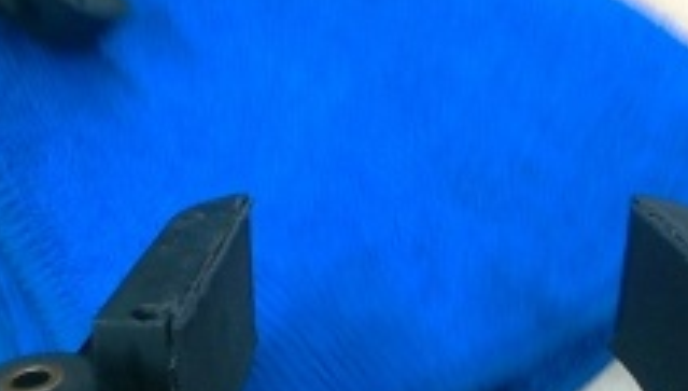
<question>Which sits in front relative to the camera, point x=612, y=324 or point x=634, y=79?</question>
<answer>The closer one is point x=612, y=324.</answer>
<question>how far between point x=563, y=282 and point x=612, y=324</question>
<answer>Approximately 0.010m.</answer>
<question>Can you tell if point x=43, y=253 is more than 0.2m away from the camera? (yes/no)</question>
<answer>no</answer>
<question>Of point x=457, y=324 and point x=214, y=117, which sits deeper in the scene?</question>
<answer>The more distant is point x=214, y=117.</answer>
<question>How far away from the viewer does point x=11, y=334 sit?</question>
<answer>0.133m, roughly.</answer>
